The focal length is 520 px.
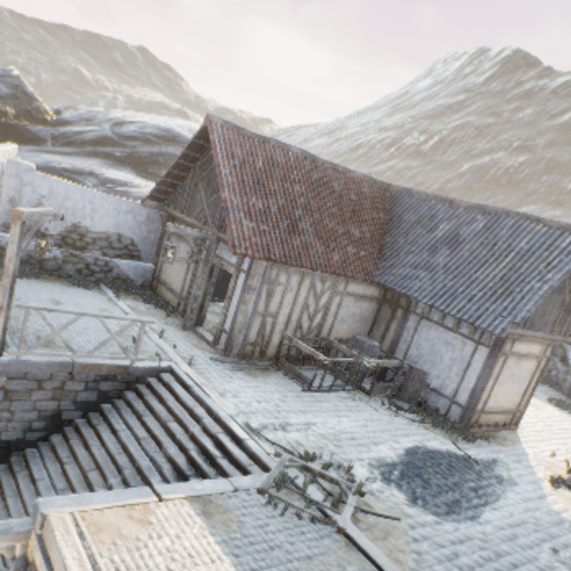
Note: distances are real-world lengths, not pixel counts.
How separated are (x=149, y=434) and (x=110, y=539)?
14.8 feet

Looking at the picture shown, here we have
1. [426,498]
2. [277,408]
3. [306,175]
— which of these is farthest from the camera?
[306,175]

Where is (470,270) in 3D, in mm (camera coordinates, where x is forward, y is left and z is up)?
(15292, -5150, 339)

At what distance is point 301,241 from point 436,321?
4.63 meters

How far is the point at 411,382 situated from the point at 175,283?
26.1 feet

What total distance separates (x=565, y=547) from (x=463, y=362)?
5.63 m

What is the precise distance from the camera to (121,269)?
17.6m

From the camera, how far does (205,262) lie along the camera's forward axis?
15262mm

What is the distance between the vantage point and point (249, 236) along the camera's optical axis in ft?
44.6

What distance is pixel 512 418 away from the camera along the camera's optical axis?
16.0 metres

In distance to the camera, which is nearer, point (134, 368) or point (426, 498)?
point (426, 498)

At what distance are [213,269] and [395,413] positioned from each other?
6577 millimetres

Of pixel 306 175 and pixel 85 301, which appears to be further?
pixel 306 175

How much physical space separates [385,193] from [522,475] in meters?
10.4

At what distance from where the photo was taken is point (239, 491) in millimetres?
8251

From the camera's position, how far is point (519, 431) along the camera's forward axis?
53.9ft

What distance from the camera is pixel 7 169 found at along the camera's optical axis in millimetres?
15956

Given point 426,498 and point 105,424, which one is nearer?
point 426,498

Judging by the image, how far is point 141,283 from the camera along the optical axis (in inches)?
712

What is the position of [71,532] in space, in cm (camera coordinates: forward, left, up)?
(610, 268, -310)

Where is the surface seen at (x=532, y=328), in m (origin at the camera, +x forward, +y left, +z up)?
(14.85, -6.71, -1.24)

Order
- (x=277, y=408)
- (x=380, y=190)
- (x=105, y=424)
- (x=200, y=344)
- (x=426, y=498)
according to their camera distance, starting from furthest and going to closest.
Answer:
1. (x=380, y=190)
2. (x=200, y=344)
3. (x=277, y=408)
4. (x=105, y=424)
5. (x=426, y=498)

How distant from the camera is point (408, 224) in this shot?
17923 mm
